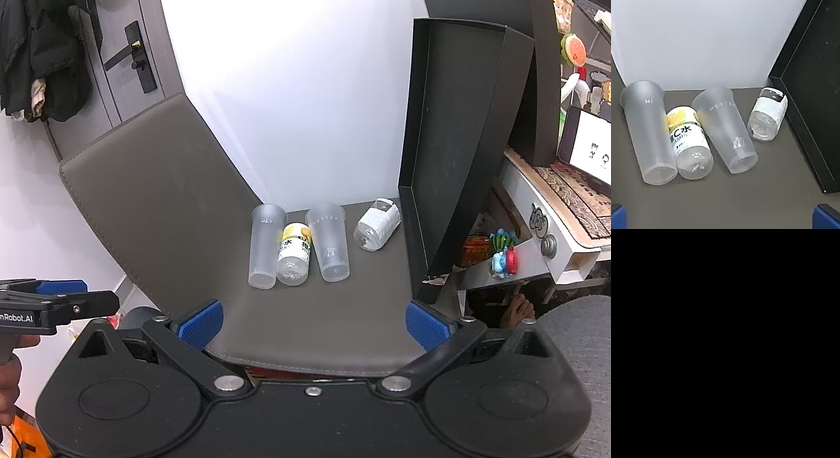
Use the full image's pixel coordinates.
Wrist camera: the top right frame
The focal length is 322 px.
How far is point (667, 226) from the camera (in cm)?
46.1
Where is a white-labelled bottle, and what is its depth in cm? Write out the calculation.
Position in the image: (766, 114)
Endpoints: (752, 109), (782, 121)
Span in pixels = sqrt((782 - 752)^2 + (121 - 109)^2) = 32 px
Physical span: about 6.2 cm
Distance = focal length * physical span / span in pixels = 322 * 6.2 / 32 = 62.4 cm
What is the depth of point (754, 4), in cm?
61.3
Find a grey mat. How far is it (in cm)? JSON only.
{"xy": [725, 224], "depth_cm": 47.7}
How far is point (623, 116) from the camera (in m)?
0.577
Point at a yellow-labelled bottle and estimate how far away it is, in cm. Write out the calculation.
Position in the image: (687, 143)
Endpoints: (672, 146), (706, 139)
Span in pixels = sqrt((706 - 672)^2 + (146 - 139)^2) = 35 px
Physical span: about 5.8 cm
Distance = focal length * physical span / span in pixels = 322 * 5.8 / 35 = 53.4 cm
